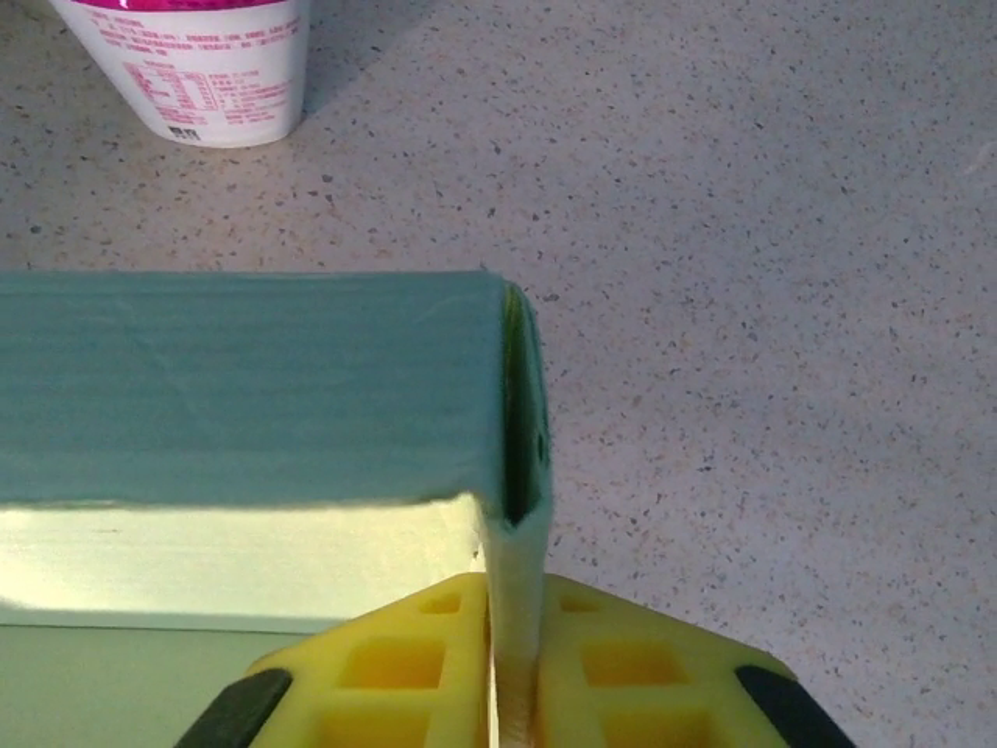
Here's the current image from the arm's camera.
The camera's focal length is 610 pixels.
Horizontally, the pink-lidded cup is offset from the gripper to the left.
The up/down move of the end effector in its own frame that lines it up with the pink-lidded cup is three inches up.
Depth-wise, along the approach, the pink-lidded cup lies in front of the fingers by six inches.
